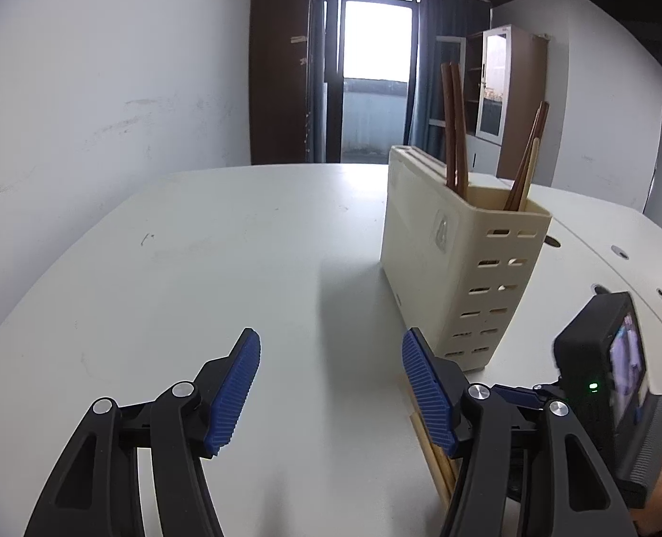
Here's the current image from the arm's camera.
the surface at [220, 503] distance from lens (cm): 14
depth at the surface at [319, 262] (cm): 38
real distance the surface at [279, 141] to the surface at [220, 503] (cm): 212
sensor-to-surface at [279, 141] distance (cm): 194
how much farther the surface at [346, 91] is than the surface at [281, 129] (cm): 72
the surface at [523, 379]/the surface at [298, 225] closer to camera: surface at [523, 379]
